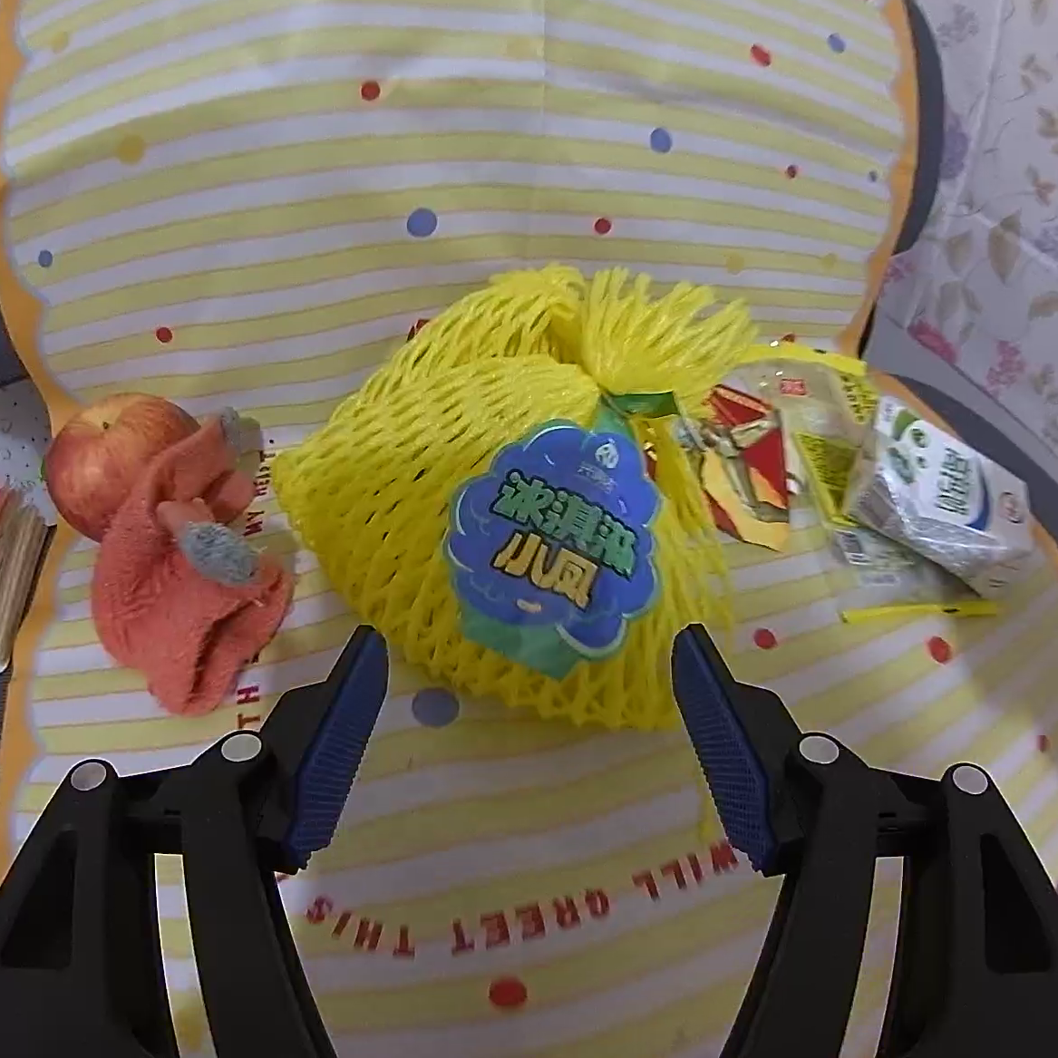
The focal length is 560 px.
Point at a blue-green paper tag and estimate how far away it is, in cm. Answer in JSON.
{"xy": [548, 544], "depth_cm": 14.4}
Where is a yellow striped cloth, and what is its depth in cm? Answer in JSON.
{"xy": [276, 119], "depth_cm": 18.2}
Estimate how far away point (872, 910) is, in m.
0.120
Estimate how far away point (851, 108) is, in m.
0.257
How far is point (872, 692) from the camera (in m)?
0.184
